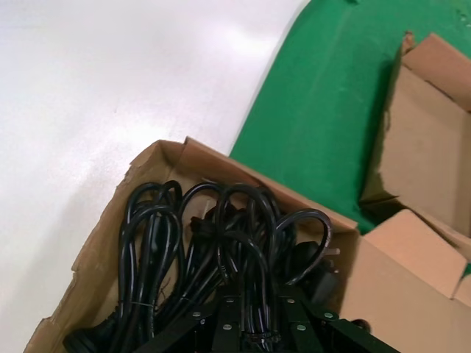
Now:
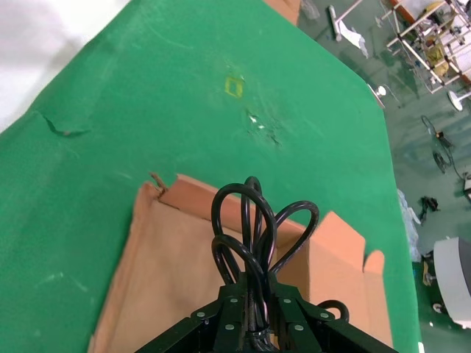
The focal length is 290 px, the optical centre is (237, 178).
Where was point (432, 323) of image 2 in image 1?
out of view
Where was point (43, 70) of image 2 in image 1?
out of view
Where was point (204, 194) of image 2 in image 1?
[443, 52]
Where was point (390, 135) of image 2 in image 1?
out of view
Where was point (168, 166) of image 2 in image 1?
[400, 41]
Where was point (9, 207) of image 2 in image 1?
[323, 41]
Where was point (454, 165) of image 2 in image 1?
out of view
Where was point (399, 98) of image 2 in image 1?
out of view
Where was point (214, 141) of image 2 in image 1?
[432, 29]
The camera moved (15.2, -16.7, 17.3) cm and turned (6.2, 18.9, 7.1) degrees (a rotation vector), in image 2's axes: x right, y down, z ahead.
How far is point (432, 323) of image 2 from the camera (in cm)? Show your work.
In image 1: out of view, so can't triangulate
Depth ≈ 196.3 cm
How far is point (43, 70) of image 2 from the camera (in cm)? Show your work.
In image 1: out of view, so can't triangulate
Depth ≈ 30.9 cm
